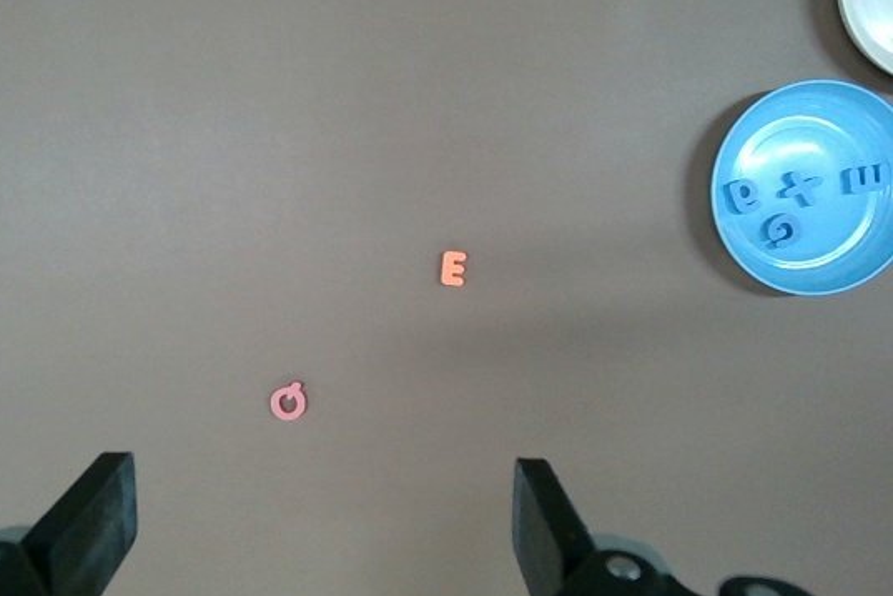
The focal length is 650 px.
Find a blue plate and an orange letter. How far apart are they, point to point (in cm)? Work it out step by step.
Blue plate: pixel (802, 192), depth ≈ 60.8 cm
Orange letter: pixel (454, 258), depth ≈ 60.7 cm
Offset across the image ≈ 33.8 cm
Depth offset = 60.8 - 60.7 = 0.1 cm
Straight-line distance = sqrt(offset across the image^2 + depth offset^2) = sqrt(33.8^2 + 0.1^2) = 33.8 cm
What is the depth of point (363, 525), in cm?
62.8
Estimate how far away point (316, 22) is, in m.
0.601
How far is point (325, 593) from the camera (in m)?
0.631
